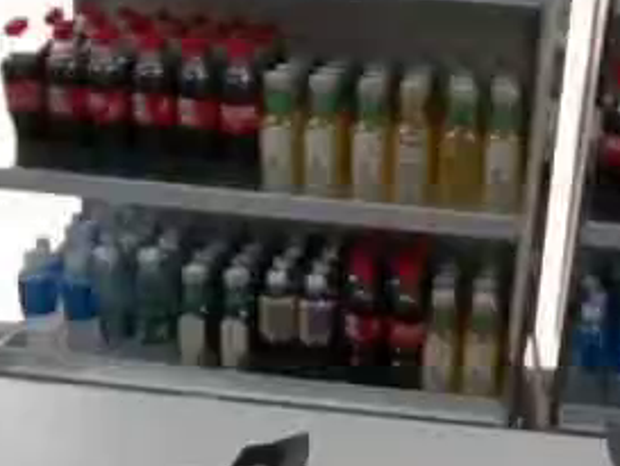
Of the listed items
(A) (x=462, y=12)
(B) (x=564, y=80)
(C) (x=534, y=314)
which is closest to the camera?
(B) (x=564, y=80)

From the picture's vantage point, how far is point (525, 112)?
1168 millimetres

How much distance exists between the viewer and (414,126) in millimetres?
1197

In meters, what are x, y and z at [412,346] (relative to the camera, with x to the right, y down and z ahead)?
(0.178, 0.195, 1.278)

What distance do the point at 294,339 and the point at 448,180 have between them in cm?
39.0

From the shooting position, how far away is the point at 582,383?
1217mm

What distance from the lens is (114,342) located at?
1.412 metres

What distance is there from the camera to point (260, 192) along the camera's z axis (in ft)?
4.178

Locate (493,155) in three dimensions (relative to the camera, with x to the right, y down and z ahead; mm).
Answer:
(293, -123, 1173)

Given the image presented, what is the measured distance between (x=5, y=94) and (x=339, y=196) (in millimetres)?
573

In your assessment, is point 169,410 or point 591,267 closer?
point 169,410

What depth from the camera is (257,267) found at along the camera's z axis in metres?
1.391

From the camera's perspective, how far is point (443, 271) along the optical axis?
133.3 cm

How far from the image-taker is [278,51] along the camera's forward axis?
1354 mm

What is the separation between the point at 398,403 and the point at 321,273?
26.2 cm

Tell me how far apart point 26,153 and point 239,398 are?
1.789 ft

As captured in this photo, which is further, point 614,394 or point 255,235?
point 255,235

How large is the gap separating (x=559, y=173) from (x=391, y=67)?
1.300ft

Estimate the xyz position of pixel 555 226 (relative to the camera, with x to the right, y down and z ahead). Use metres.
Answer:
(0.366, -0.011, 1.084)

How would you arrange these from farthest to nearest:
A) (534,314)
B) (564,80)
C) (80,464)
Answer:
(534,314)
(564,80)
(80,464)

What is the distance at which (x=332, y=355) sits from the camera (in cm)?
132.7

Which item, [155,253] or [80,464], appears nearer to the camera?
[80,464]

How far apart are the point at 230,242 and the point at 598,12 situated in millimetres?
810
